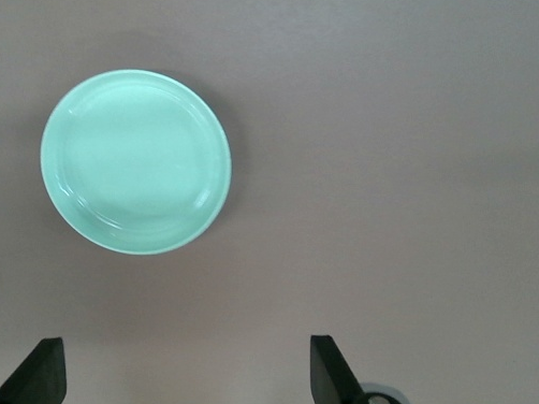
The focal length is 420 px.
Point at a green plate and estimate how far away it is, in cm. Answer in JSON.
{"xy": [137, 160], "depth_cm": 45.6}
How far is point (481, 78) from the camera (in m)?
0.43
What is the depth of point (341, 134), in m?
0.45
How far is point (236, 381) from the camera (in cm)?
54.7
